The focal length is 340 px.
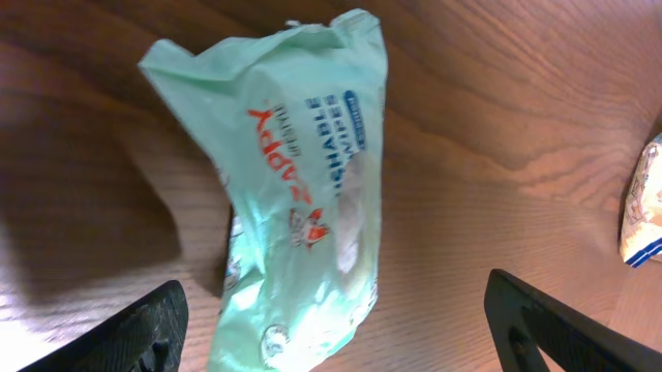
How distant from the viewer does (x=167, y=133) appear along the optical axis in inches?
3.87

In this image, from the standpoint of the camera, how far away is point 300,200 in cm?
8.6

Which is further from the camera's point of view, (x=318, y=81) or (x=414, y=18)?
(x=414, y=18)

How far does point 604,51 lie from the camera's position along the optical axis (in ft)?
0.91

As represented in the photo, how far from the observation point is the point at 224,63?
77 millimetres

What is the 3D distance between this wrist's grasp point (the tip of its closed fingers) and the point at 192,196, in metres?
0.05

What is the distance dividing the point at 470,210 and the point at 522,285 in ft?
0.45

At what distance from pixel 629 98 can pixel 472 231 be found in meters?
0.28

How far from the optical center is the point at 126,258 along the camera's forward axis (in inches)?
3.92

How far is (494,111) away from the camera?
199mm

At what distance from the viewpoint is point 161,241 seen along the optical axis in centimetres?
10.4

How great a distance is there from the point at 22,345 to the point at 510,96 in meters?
0.25

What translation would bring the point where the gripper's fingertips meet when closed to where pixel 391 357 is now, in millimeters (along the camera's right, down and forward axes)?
(37, 65, 98)

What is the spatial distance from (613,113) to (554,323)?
36.6cm

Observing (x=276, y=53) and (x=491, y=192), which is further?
(x=491, y=192)

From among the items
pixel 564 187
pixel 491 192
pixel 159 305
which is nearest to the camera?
pixel 159 305

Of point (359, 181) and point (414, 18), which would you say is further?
point (414, 18)

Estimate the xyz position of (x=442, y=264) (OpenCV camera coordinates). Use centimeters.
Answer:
(6.9, 4.8, 20.3)

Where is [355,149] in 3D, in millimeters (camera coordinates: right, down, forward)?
(7, -9, 89)

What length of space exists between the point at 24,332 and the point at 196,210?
0.05m

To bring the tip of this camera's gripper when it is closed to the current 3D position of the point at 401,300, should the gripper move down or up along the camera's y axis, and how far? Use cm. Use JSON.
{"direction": "down", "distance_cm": 3.0}

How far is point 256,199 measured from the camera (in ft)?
0.28

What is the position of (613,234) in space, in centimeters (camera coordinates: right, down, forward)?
(37.1, 6.5, 43.0)

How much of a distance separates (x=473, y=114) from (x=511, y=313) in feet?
0.45

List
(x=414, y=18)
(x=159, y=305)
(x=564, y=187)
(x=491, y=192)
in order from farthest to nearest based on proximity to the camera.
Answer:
(x=564, y=187), (x=491, y=192), (x=414, y=18), (x=159, y=305)

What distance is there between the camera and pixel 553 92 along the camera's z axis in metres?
0.24

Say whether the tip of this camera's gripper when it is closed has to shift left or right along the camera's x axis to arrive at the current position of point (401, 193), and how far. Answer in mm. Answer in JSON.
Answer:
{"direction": "right", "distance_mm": 37}
